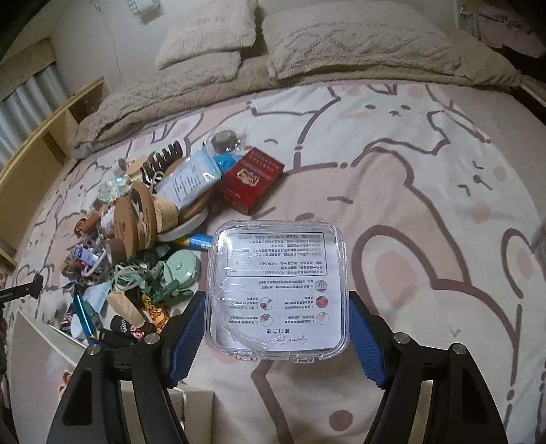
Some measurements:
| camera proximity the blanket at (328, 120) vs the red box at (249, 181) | The red box. |
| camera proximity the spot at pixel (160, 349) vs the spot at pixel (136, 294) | The spot at pixel (160, 349). |
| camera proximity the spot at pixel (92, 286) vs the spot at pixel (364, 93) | The spot at pixel (92, 286). |
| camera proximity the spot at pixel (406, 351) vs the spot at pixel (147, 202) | The spot at pixel (406, 351). |
